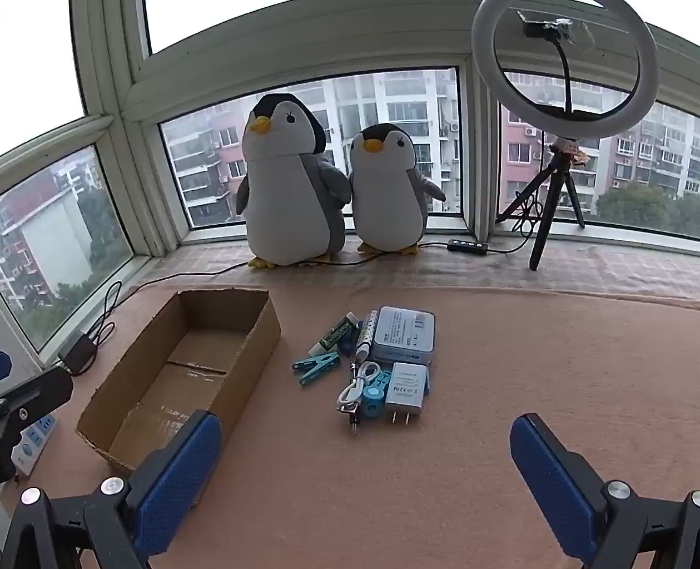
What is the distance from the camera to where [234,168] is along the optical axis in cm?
69.4

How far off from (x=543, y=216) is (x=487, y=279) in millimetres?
143

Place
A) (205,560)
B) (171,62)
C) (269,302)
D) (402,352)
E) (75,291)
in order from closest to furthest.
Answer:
(205,560)
(402,352)
(269,302)
(171,62)
(75,291)

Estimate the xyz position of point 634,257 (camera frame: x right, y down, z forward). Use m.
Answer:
(0.548, -0.068, 0.498)

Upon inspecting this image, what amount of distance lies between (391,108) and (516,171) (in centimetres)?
24.9

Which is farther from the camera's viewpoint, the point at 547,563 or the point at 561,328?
the point at 561,328

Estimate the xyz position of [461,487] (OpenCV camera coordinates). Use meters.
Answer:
(0.096, 0.174, 0.247)

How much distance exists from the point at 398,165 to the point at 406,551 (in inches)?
19.21

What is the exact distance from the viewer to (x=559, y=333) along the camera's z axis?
0.38 metres

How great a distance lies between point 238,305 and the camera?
44.7cm

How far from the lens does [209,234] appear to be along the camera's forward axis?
76.4 cm

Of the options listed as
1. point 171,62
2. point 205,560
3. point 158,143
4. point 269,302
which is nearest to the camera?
point 205,560

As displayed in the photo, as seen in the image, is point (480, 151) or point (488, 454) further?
point (480, 151)

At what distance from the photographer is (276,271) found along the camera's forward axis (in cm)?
60.2

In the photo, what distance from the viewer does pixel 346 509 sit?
24.8 cm

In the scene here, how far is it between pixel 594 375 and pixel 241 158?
73.0 cm

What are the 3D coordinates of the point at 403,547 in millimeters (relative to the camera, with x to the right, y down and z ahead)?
(41, 207, 211)

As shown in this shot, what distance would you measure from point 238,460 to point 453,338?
0.28 m

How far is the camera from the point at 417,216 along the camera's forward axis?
0.55 metres

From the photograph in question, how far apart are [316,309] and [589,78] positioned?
0.59 meters

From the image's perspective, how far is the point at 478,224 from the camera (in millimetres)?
582

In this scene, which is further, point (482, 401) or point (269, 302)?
point (269, 302)

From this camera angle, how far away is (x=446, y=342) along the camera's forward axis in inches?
15.66
